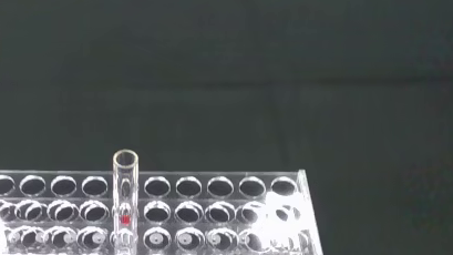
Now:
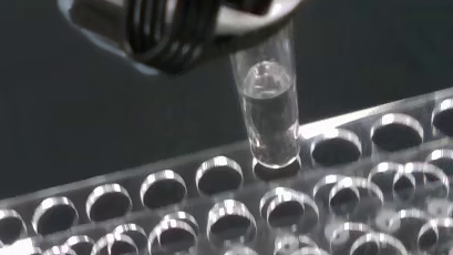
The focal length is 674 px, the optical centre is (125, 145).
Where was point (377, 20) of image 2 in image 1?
[277, 125]
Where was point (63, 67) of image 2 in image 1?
[86, 89]
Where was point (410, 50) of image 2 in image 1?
[287, 147]
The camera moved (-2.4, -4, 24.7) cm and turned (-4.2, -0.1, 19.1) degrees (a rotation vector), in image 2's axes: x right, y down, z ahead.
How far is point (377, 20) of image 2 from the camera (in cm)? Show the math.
In image 1: (277, 125)
Lens distortion: small
Without the rotation = (277, 125) rotated by (4.2, 0.1, -19.1) degrees = (256, 27)
Parallax in x = 256 - 377 = -121 px
Pixels from centre = 256 - 125 = 131 px
Depth = (focal length * move right - pixels from centre * move ahead) / parallax = (674 * (-2.4) - 131 * 24.7) / (-121) = (-1617.6 - 3235.7) / (-121) = -4853.3 / (-121) = 40.1 cm
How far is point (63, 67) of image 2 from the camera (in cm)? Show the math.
In image 1: (86, 89)
Lens distortion: small
Without the rotation = (86, 89) rotated by (4.2, 0.1, -19.1) degrees = (62, 56)
Parallax in y = 56 - 67 = -11 px
Pixels from centre = 56 - 145 = -89 px
Depth = (focal length * move down - pixels from centre * move ahead) / parallax = (674 * (-4) - (-89) * 24.7) / (-11) = (-2696 - (-2198.3)) / (-11) = -497.7 / (-11) = 45.2 cm
